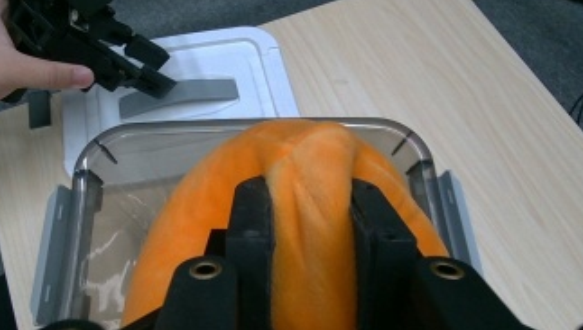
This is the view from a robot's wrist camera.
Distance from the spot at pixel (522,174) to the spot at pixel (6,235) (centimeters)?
That's roughly 52 cm.
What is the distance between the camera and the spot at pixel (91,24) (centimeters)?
Around 33 cm.
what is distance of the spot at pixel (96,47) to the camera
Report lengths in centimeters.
31 cm, roughly.
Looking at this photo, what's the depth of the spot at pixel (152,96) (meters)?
About 0.37 m from the camera.
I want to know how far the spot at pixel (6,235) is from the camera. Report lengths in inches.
About 14 in.
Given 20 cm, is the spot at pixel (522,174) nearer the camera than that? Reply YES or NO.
NO.
